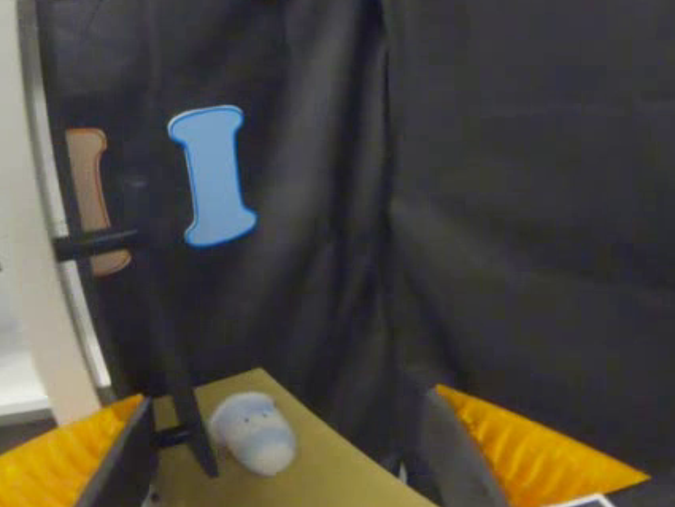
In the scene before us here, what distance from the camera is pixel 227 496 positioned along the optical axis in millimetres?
755

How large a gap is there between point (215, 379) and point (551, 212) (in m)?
0.84

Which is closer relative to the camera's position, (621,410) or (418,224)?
(621,410)

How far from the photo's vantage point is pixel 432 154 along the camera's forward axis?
1.18m

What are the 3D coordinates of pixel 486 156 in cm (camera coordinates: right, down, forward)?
(32.7, -23.3, 108.1)

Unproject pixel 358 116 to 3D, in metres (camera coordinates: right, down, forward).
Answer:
(0.054, -0.375, 1.215)

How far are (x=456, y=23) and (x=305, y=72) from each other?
1.214ft

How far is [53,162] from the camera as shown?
0.43 metres

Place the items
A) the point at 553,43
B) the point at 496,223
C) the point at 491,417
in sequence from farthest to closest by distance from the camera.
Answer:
1. the point at 496,223
2. the point at 553,43
3. the point at 491,417

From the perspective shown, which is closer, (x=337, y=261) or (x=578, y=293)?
(x=578, y=293)

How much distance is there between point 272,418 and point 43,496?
82.7cm

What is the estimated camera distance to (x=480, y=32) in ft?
3.27

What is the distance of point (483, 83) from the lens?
3.386 ft

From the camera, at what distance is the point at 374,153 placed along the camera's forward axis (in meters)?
1.25

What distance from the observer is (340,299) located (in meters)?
1.28

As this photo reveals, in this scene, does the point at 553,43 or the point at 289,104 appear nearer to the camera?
the point at 553,43

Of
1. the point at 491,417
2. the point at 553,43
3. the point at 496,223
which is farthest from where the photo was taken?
the point at 496,223

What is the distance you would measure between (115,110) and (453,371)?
1060 millimetres

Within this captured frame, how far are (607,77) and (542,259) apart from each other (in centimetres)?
44.3

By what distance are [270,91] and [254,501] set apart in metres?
0.93

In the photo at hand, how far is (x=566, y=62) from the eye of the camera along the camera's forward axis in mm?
877

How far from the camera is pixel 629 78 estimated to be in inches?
31.03

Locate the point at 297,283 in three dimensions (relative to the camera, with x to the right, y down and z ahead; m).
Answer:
(-0.090, 0.081, 1.198)
